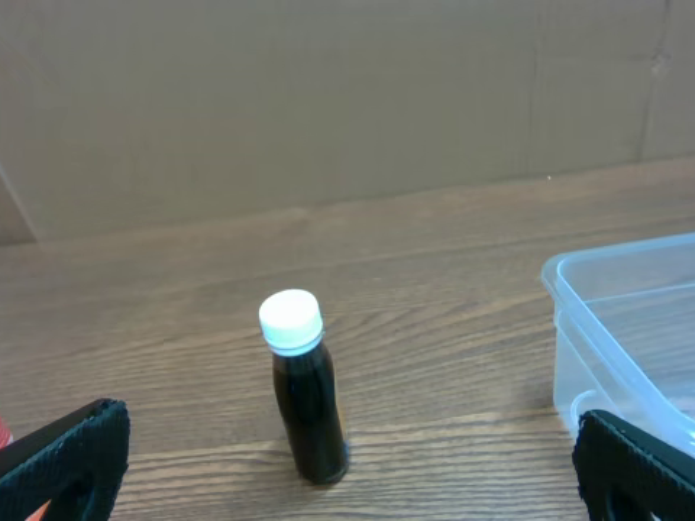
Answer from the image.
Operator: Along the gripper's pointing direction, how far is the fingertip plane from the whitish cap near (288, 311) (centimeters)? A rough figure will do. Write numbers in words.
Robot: thirteen centimetres
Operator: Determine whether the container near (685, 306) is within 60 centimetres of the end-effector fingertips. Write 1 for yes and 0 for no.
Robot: 1
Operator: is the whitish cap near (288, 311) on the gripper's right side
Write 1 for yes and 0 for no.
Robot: 0
